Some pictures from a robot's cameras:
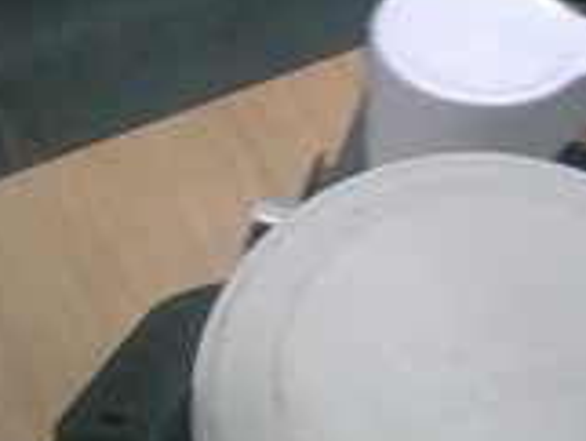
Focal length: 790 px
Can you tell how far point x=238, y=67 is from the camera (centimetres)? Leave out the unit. 157.6
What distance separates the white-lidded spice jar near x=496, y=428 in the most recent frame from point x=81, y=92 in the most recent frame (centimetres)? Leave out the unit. 154.6
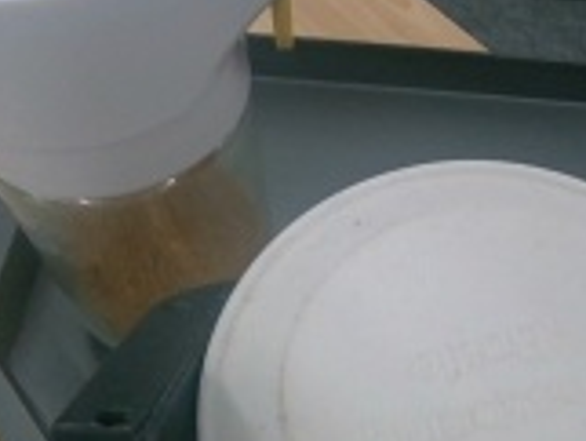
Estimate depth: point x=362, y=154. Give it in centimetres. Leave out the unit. 28.1
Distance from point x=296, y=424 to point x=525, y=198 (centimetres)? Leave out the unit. 3.7
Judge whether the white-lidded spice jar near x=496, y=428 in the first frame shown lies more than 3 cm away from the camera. yep
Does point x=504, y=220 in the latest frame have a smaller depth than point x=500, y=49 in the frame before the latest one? yep
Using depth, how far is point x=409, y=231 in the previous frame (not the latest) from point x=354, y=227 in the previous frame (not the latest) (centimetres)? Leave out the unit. 0.6
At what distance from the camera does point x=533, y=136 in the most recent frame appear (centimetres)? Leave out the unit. 27.6
